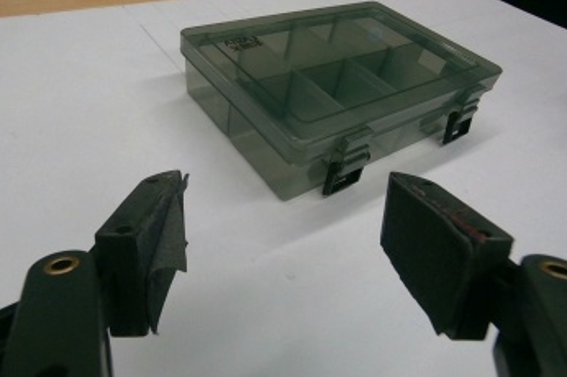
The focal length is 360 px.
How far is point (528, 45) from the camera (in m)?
0.44
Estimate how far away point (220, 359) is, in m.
0.14
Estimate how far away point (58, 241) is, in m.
0.17
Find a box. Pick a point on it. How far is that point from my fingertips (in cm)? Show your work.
Where the fingertips would meet: pixel (279, 204), depth ≈ 11.4 cm
Box: pixel (317, 102), depth ≈ 21.8 cm
Forward = object depth − fingertip depth = 21.8 − 11.4 = 10.4 cm
Right of the fingertips ≈ 3.2 cm
Down from the fingertips ≈ -5.5 cm
Total distance = √(forward² + right² + down²) = √(10.4² + 3.2² + (-5.5)²) = 12.2 cm
